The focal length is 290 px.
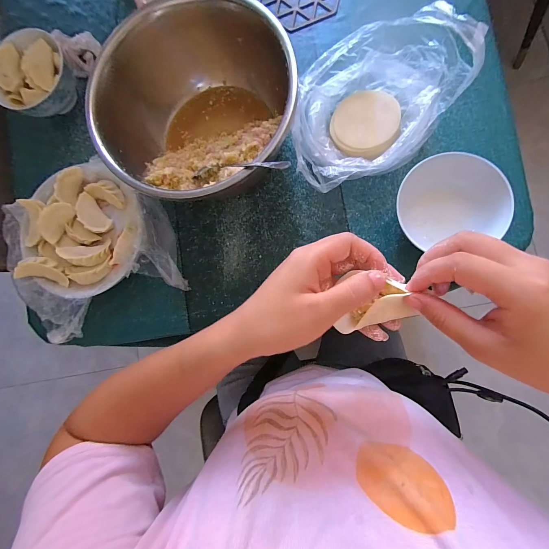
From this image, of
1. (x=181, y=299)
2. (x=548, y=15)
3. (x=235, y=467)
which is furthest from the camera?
(x=548, y=15)

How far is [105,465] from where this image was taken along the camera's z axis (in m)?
0.232

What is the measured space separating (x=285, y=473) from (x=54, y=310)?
40.3cm

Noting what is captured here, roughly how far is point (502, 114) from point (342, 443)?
463mm

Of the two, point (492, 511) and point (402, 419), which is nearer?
point (492, 511)

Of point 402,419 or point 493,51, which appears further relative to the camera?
point 493,51

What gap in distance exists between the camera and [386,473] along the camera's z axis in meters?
0.199

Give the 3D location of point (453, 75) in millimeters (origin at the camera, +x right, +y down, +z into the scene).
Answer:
(216, -239, 334)

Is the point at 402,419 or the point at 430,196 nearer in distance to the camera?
the point at 402,419

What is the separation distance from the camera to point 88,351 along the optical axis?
5.028 feet

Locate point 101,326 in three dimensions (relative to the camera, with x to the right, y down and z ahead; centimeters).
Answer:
(-25.4, 7.7, 44.2)

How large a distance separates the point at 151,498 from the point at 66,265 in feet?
1.188

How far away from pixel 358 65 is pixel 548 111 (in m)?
1.223

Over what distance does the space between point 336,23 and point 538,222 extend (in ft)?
3.992

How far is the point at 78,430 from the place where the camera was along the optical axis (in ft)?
0.818

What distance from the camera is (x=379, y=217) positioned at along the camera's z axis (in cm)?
39.4

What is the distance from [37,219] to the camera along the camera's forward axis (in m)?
0.438

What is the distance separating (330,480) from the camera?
206mm

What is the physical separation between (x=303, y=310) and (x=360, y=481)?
0.139m

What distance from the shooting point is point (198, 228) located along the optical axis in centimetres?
44.3

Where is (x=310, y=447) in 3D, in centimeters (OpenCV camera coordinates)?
(2.9, 13.8, 22.7)

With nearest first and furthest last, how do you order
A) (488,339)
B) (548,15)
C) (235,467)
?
(488,339), (235,467), (548,15)

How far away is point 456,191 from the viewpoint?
0.342 m
